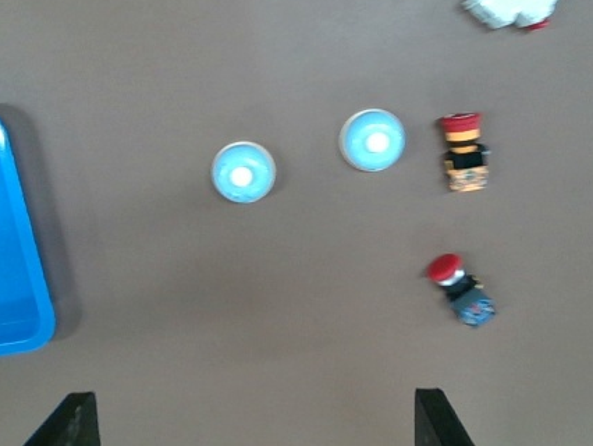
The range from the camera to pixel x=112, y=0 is 53 centimeters.
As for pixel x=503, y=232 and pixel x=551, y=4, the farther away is pixel x=503, y=232.
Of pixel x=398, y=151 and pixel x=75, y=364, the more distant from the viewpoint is pixel x=75, y=364.
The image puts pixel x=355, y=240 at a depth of 59 centimeters.
